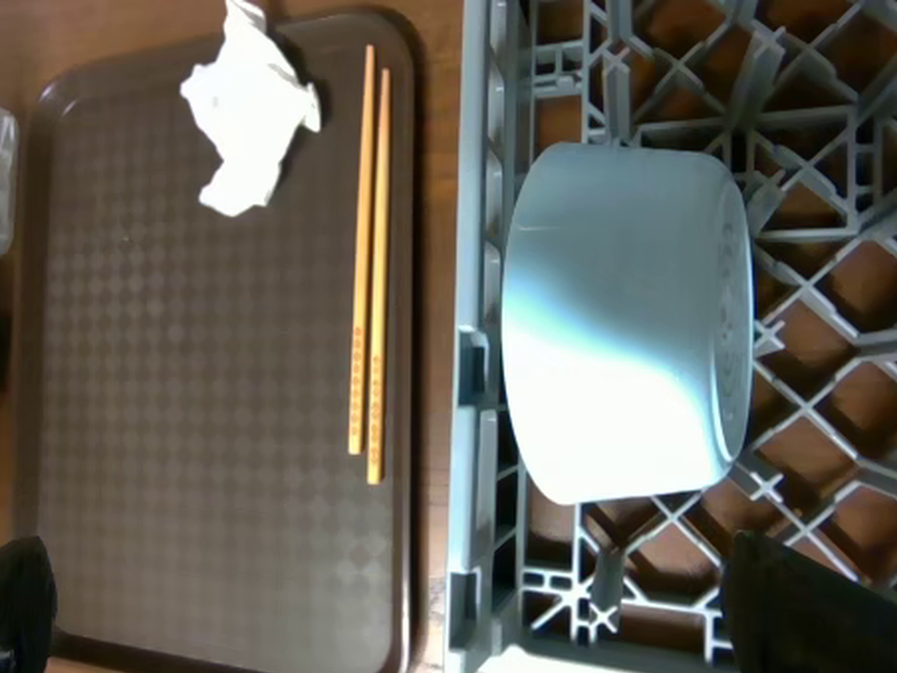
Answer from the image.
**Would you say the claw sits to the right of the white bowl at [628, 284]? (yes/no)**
no

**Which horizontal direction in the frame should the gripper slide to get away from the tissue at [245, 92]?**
right

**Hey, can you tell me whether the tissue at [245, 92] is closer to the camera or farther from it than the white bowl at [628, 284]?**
farther

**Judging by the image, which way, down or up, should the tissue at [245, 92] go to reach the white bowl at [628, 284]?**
down

